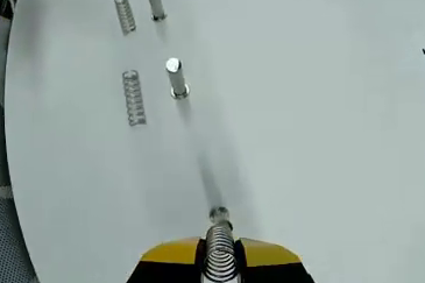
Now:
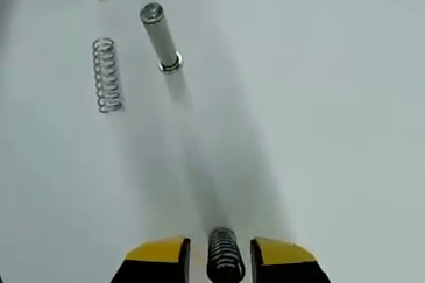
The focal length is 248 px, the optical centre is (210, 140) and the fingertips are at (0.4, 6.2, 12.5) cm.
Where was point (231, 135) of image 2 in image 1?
[228, 153]
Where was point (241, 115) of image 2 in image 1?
[232, 135]
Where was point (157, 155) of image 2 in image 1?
[171, 166]
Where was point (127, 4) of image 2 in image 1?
[147, 40]
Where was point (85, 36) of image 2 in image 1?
[113, 64]
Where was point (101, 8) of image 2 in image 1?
[126, 42]
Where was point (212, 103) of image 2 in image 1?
[211, 124]
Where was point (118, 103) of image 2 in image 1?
[142, 119]
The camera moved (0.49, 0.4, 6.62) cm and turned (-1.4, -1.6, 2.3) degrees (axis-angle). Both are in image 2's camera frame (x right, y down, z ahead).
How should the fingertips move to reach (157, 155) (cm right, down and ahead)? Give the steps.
Match in image 1: (171, 166)
Lens distortion: small
Corrected for the turn = (171, 166) rotated by (1.4, 1.6, -2.3) degrees = (179, 161)
Shift in x = 179 - 157 = 22 px
Pixels from centre = 179 - 210 = -31 px
Depth = (focal length × move right - pixels from centre × move ahead) / shift = (248 × 0.49 - (-31) × 6.62) / 22 = (121.52 - (-205.22)) / 22 = 326.74 / 22 = 14.9 cm
Right of the camera = (x - centre x) × depth / focal length = (157 - 210) × 14.9 / 248 = -3.2 cm
Down from the camera = (y - centre y) × depth / focal length = (155 - 140) × 14.9 / 248 = 0.9 cm
From the fingertips = (right, down, depth) - fingertips = (-3.2, 0.9, 14.9) - (0.4, 6.2, 12.5) = (-3.6, -5.3, 2.4) cm
Between the fingers? no
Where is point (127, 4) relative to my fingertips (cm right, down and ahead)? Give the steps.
Match in image 1: (147, 40)
Lens distortion: too large to triangulate
Depth by eye ≈ 17.6 cm
Right of the camera ≈ -6.9 cm
Down from the camera ≈ -11.4 cm
From the fingertips = (right, down, depth) - fingertips = (-6.9, -11.4, 17.6) - (0.4, 6.2, 12.5) = (-7.3, -17.6, 5.1) cm
Between the fingers? no
